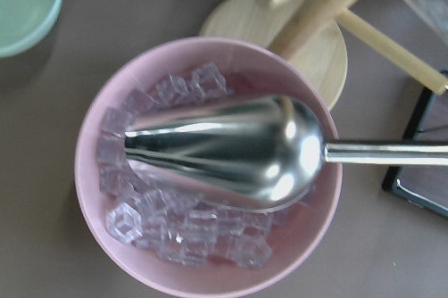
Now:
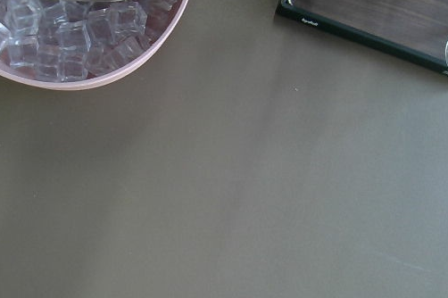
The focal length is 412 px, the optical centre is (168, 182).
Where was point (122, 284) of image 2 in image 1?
out of view
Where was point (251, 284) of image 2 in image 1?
out of view
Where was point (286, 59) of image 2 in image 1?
[388, 234]
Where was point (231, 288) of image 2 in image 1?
out of view
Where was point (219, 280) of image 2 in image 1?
out of view
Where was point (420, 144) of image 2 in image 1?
out of view
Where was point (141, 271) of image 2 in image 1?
out of view
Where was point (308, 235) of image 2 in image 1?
out of view
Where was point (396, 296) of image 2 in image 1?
out of view
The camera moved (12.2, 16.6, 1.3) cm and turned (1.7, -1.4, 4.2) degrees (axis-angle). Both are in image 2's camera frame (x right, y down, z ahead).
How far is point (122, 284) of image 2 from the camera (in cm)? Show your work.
Match in image 1: out of view, so can't triangulate
Depth ≈ 38.3 cm
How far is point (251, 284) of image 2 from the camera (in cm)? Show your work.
Match in image 1: out of view, so can't triangulate
Depth ≈ 38.7 cm
